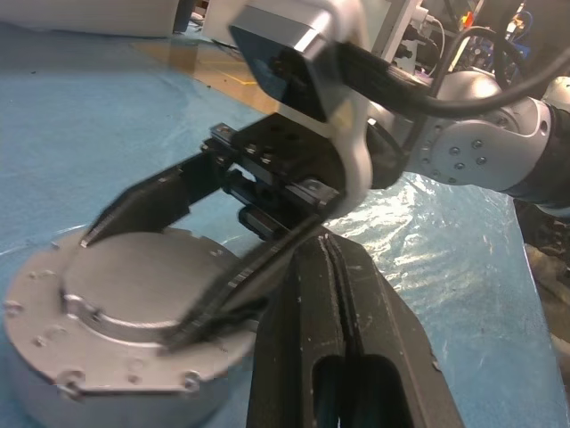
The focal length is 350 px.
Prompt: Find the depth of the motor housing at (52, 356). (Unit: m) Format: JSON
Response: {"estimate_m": 0.094}

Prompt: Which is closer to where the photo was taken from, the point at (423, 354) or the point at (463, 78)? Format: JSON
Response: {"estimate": "point at (423, 354)"}

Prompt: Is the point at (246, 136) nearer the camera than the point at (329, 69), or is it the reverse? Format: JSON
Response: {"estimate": "point at (329, 69)"}

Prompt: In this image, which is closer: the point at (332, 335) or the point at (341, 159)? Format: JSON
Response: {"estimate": "point at (332, 335)"}

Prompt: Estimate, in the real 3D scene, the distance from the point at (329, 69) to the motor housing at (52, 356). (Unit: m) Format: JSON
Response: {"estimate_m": 0.117}

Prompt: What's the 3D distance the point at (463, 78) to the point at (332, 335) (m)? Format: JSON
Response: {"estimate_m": 0.173}

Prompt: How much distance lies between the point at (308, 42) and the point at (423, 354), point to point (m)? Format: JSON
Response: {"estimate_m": 0.091}

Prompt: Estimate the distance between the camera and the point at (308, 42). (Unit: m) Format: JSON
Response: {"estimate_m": 0.106}

